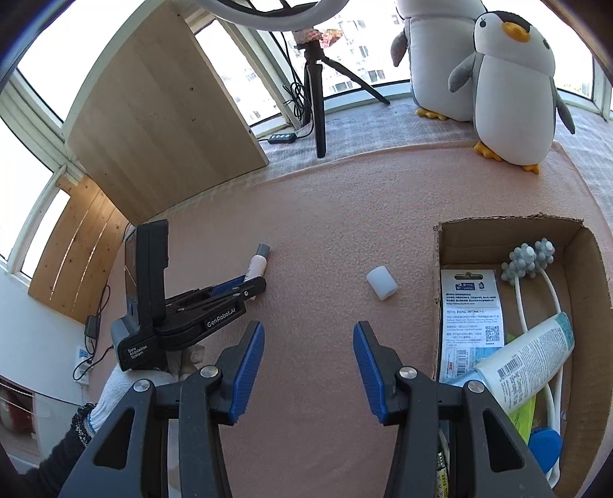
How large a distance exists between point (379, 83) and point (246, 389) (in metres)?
0.546

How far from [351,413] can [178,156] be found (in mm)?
533

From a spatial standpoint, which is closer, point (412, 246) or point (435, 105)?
point (412, 246)

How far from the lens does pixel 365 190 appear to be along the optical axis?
0.288 meters

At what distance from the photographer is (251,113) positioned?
1.506 ft

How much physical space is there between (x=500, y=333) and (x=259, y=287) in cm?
24.7

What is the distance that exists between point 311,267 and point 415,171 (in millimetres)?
184

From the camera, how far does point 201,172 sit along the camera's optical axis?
44.2 cm

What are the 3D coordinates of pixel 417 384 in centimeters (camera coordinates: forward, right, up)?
(6.8, 3.8, -4.1)

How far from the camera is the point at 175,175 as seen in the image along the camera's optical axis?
0.452 meters

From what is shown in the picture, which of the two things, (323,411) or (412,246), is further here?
(412,246)

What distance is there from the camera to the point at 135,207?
0.554m

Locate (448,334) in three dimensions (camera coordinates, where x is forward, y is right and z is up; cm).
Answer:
(15.6, 10.9, -5.4)

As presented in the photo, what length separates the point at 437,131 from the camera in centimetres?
28.5

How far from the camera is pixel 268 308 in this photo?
269mm

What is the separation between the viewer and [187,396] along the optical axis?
0.062m

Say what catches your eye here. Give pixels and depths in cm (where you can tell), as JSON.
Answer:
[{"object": "tube", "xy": [529, 356]}, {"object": "white cap", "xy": [381, 282], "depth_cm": 21.4}, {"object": "cardboard box", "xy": [437, 307], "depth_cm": 13.5}]

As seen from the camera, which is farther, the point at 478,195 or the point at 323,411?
the point at 478,195
